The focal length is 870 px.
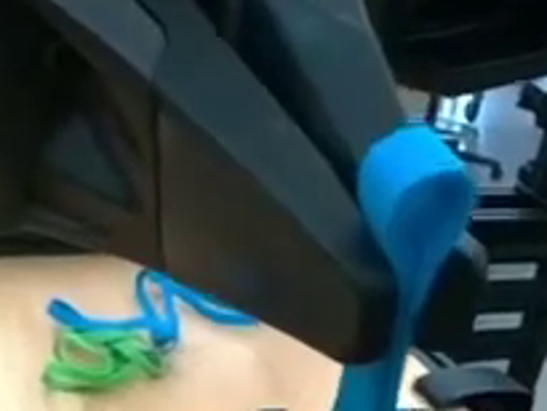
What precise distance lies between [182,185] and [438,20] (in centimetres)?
10.0

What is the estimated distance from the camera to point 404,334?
87 mm

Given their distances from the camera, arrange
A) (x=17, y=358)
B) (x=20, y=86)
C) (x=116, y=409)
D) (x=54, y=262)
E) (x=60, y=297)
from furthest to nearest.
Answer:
(x=54, y=262)
(x=60, y=297)
(x=17, y=358)
(x=116, y=409)
(x=20, y=86)

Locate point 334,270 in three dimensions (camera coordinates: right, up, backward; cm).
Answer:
(0.6, -0.7, -8.4)

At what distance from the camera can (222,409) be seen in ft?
1.298

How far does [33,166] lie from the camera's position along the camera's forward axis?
0.427ft

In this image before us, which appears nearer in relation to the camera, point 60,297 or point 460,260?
point 460,260

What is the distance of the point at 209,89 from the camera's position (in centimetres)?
9.6

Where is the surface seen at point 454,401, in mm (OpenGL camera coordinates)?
(89, -97, -419)

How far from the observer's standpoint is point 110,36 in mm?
100

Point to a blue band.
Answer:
[414,204]

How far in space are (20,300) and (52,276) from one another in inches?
1.50

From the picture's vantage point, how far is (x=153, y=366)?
1.375 ft

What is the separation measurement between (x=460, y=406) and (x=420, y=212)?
0.364 m

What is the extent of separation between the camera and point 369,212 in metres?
0.085

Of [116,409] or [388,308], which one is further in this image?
[116,409]

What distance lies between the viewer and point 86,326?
439 millimetres

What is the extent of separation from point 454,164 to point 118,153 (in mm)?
48
